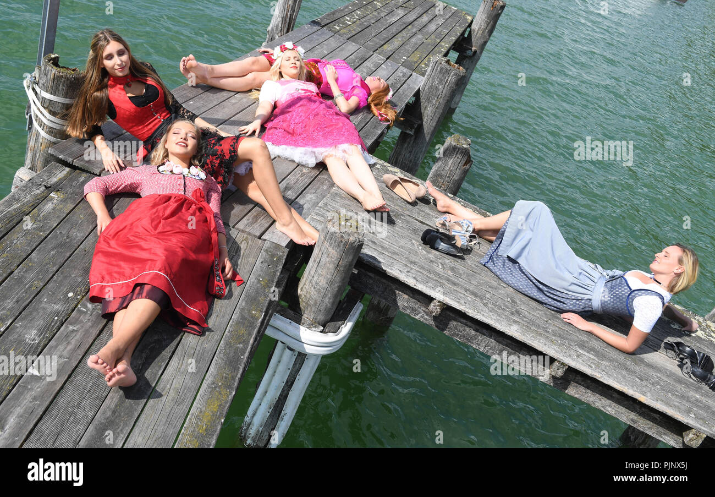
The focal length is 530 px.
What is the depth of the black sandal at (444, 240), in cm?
478.9
